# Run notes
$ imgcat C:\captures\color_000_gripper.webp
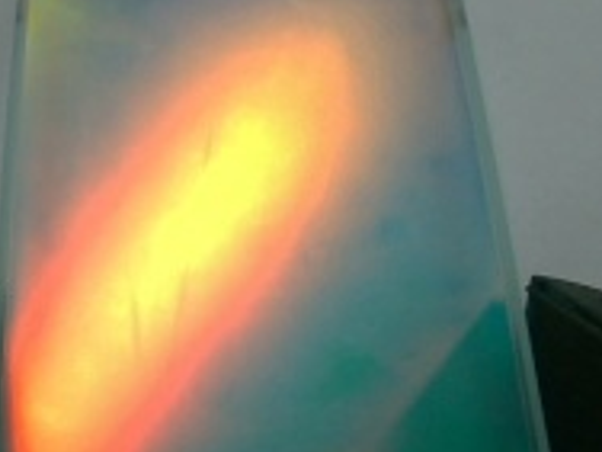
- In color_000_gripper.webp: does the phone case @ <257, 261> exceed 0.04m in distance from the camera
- Yes.
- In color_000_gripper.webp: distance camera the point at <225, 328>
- 0.086m.
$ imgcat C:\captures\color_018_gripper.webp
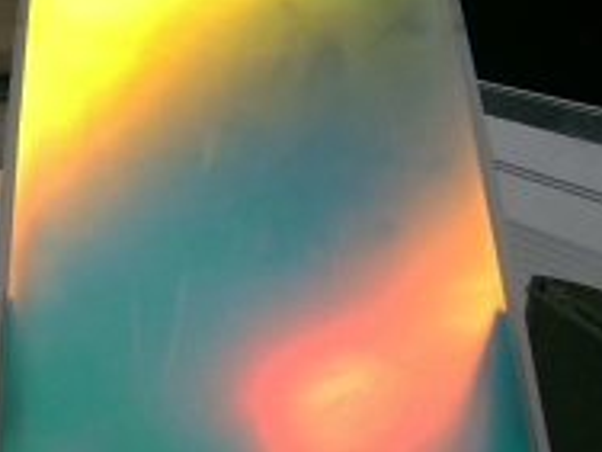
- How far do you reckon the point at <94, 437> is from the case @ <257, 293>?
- 0.026m.
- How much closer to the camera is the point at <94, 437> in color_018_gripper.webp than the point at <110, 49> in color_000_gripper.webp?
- 0.023m.
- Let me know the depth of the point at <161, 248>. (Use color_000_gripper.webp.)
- 0.089m.
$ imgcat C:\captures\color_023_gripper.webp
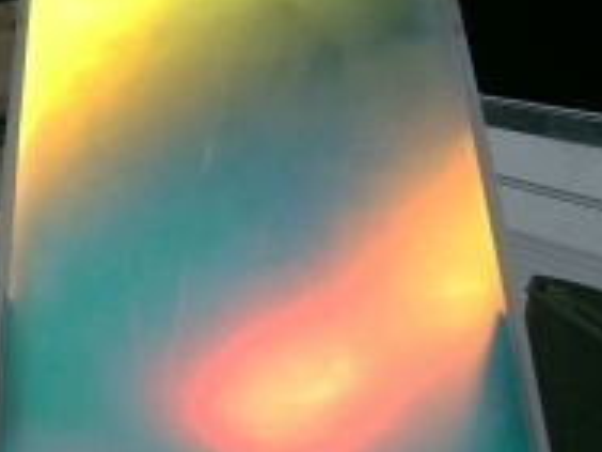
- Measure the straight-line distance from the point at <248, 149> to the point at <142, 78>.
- 0.021m.
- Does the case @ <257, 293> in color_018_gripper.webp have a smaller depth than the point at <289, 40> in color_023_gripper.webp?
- Yes.
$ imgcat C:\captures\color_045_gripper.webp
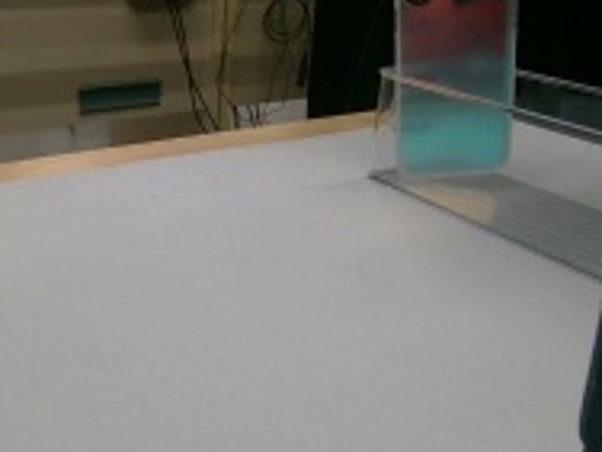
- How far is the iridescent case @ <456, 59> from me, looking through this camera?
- 0.471m.
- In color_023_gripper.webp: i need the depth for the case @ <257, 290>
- 0.093m.
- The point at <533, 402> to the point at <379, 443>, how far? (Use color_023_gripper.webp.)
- 0.021m.
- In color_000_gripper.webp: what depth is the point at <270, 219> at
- 0.093m.
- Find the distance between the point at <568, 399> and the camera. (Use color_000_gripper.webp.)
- 0.086m.
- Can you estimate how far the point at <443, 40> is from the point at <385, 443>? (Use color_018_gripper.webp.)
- 0.057m.
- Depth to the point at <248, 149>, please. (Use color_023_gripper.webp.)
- 0.100m.
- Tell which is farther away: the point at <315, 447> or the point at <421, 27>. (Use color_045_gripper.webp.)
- The point at <421, 27>.
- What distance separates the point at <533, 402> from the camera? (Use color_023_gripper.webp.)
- 0.094m.
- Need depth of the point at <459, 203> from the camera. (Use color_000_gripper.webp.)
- 0.098m.
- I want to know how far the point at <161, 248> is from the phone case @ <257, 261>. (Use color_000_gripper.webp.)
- 0.013m.
